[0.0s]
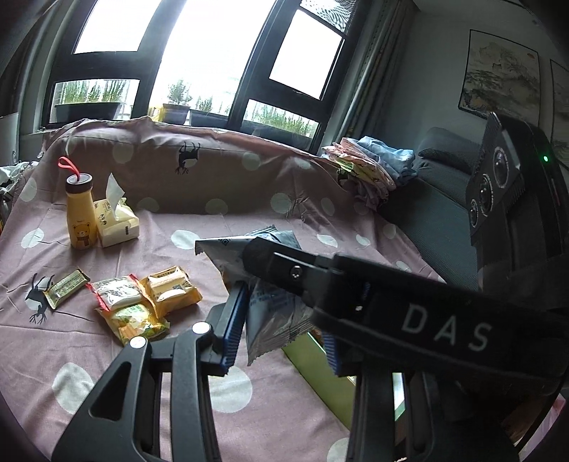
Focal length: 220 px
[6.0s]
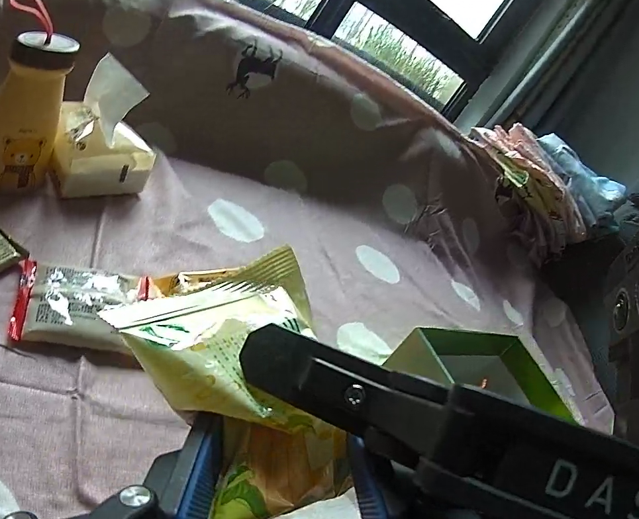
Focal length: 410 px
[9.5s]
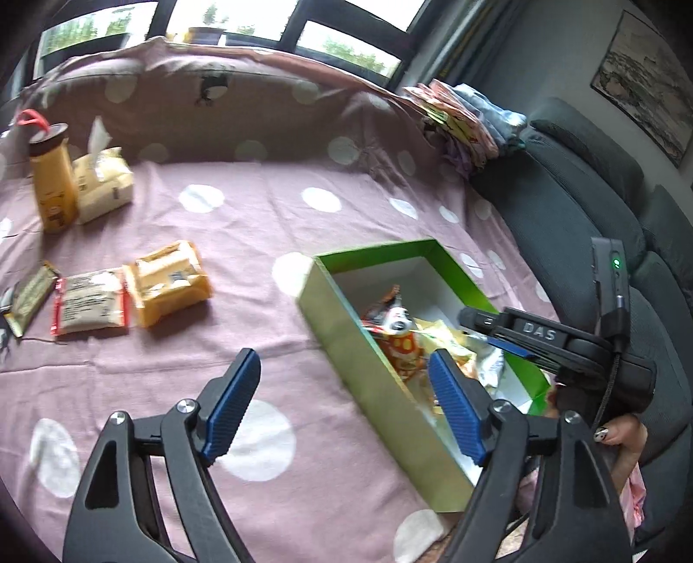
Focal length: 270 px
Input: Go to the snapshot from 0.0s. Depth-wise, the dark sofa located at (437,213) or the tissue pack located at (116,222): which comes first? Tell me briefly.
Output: The tissue pack, I think.
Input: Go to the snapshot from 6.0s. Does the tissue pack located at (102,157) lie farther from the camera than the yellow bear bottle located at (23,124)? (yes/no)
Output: yes
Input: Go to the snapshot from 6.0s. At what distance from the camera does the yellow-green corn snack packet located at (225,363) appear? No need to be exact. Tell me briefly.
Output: I'd estimate 4 in.
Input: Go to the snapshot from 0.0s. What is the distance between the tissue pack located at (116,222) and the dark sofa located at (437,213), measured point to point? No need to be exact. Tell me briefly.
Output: The distance is about 43 in.
